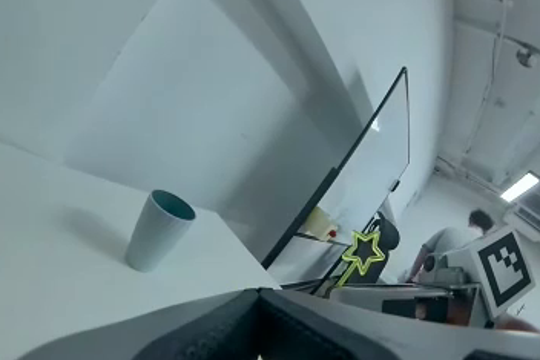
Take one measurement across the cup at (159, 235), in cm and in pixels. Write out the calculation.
Physical size: about 6.8 cm
Edge pixels: (136, 221), (176, 245)
Size in the image = sqrt((176 - 136)^2 + (245 - 221)^2) = 47 px
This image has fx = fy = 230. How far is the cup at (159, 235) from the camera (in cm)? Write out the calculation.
Distance from the camera = focal length * physical size / size in the image = 230 * 6.8 / 47 = 33.3 cm
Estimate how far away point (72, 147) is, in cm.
56.6
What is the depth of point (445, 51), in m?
1.644
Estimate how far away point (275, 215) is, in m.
1.407
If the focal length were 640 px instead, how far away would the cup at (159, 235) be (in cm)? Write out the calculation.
Distance from the camera = focal length * physical size / size in the image = 640 * 6.8 / 47 = 92.6 cm
